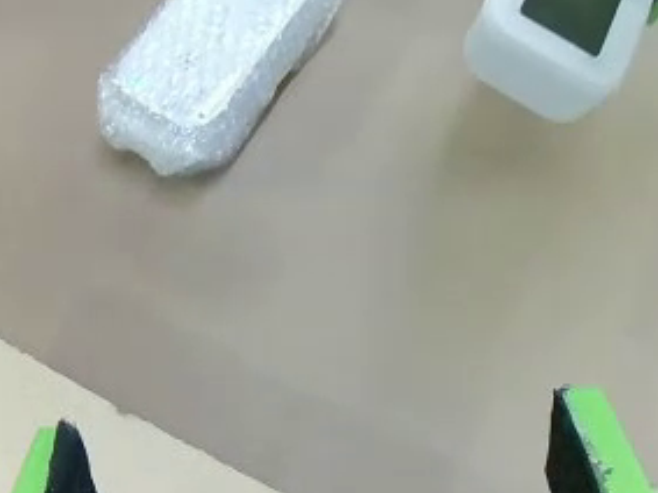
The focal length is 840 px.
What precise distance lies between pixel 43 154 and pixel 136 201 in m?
0.07

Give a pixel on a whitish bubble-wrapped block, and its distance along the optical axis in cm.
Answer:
[224,47], 47.1 cm

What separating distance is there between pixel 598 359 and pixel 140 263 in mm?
270

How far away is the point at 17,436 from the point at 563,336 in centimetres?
29.9

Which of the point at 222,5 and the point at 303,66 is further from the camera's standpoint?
the point at 303,66

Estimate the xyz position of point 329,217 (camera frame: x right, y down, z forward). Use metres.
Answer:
(0.000, -0.017, 0.492)

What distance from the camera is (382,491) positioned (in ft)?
1.45

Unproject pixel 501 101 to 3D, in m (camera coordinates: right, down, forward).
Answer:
(0.109, -0.090, 0.518)

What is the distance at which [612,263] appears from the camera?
1.589 ft

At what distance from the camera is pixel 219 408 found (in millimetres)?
454

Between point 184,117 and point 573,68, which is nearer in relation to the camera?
point 573,68

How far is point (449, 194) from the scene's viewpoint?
1.633 feet

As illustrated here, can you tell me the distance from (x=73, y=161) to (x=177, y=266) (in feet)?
0.32

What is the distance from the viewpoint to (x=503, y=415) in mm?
455

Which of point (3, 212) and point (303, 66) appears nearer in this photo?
point (3, 212)

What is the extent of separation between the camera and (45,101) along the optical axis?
1.690ft

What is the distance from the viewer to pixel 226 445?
0.45 meters

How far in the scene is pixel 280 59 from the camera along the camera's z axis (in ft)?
1.60
